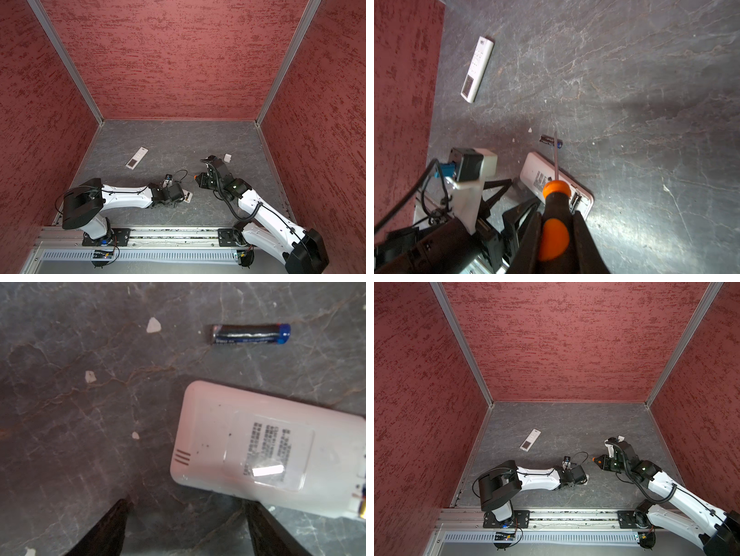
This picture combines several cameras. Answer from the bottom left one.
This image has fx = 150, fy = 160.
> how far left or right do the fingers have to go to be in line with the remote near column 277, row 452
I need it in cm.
Right: 4.8 centimeters.
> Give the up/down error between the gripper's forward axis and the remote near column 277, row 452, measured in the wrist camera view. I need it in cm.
Up: 3.7 centimeters.
